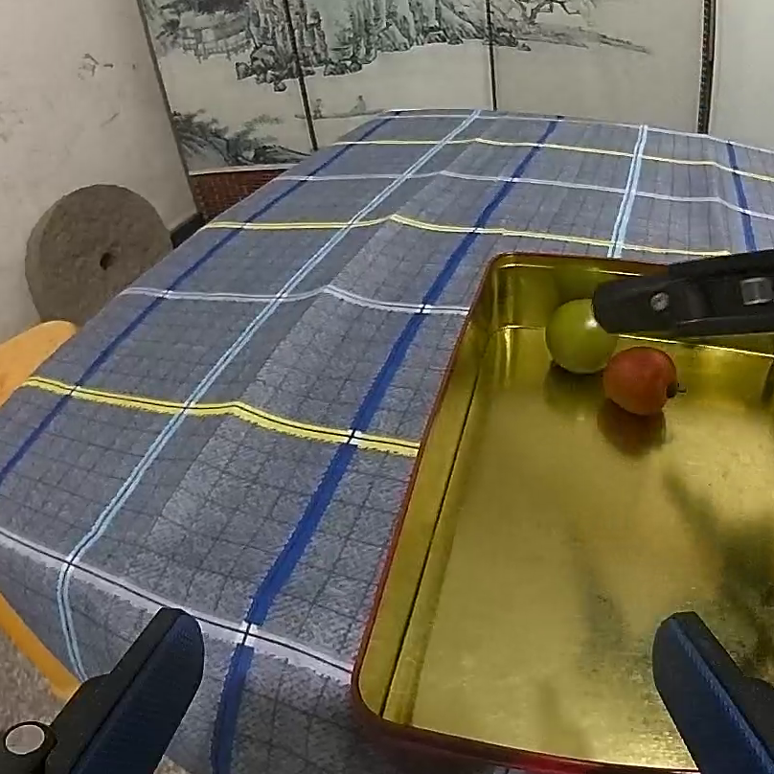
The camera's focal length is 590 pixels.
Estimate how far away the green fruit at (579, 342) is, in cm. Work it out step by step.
True span ≈ 3.6 cm
Opposite edges: (557, 308), (598, 370)
Apparent span = √((598 − 557)² + (370 − 308)²) = 74 px
Distance from the camera = focal length × true span ÷ apparent span = 590 × 3.6 ÷ 74 = 28.7 cm
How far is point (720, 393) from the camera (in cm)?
27.0
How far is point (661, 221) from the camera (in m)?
0.404
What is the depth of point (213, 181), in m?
1.578
